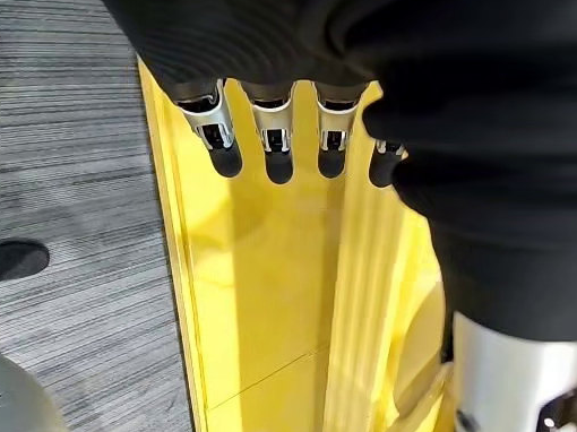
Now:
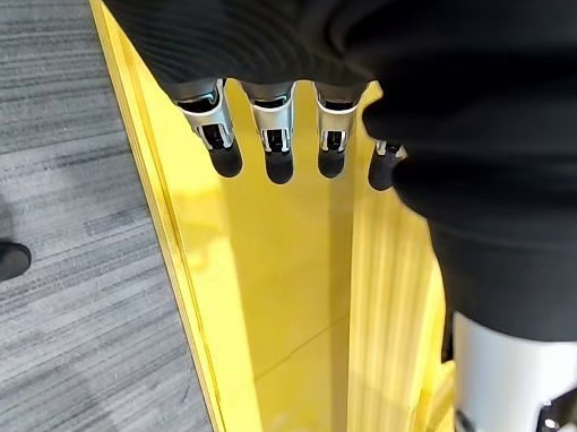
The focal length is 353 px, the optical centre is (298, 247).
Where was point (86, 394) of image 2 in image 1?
[80, 394]
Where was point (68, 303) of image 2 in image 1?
[76, 306]
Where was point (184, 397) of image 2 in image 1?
[171, 406]
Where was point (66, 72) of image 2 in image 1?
[103, 102]
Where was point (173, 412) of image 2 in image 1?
[159, 419]
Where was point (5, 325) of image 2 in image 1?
[17, 321]
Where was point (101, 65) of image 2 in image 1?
[134, 97]
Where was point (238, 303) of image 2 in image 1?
[233, 318]
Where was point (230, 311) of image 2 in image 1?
[225, 325]
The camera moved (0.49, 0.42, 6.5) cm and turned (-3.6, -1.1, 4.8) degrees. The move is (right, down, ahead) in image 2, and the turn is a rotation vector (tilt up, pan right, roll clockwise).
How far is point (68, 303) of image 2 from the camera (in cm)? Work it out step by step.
Same point in image 1: (76, 306)
Lens distortion: small
With the camera's turn undone = (76, 306) rotated by (3.6, 1.1, -4.8) degrees = (92, 301)
Parallax in x = 92 - 68 = 24 px
Pixels from centre = 92 - 298 = -206 px
Depth = (focal length * move right - pixels from centre * move ahead) / parallax = (353 * 0.49 - (-206) * 6.5) / 24 = (172.97 - (-1339)) / 24 = 1511.97 / 24 = 63.0 cm
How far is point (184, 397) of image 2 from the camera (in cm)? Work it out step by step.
Same point in image 1: (171, 406)
Lens distortion: small
With the camera's turn undone = (171, 406) rotated by (3.6, 1.1, -4.8) degrees = (194, 389)
Parallax in x = 194 - 184 = 10 px
Pixels from centre = 194 - 298 = -104 px
Depth = (focal length * move right - pixels from centre * move ahead) / parallax = (353 * 0.49 - (-104) * 6.5) / 10 = (172.97 - (-676)) / 10 = 848.97 / 10 = 84.9 cm
